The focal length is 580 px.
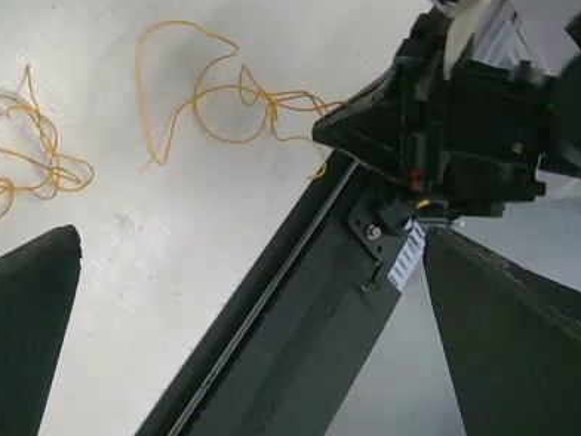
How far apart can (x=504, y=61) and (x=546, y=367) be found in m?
0.73

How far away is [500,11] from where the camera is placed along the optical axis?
74.1cm

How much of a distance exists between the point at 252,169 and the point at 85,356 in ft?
0.67

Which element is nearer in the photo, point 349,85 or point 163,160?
point 163,160

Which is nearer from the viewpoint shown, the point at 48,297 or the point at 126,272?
the point at 48,297

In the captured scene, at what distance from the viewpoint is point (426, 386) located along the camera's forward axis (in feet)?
2.17

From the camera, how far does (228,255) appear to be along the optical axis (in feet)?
1.62

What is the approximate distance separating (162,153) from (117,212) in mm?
59

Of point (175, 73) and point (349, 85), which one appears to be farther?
point (349, 85)

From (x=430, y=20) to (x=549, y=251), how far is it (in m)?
0.56

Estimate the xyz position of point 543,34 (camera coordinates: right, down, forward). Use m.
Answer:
(0.334, -0.243, 0.769)

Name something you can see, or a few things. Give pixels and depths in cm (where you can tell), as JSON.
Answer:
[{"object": "larger looped strand", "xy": [209, 97]}, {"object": "small curl", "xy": [48, 160], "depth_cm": 39.6}]

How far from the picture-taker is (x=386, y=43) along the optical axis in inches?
24.02

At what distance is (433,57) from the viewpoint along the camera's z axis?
334 mm

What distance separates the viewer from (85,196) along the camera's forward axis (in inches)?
16.30

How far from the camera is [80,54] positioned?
1.334 ft

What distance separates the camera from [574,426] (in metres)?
0.08

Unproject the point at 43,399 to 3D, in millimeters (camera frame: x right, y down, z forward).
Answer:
(-53, 39, 125)
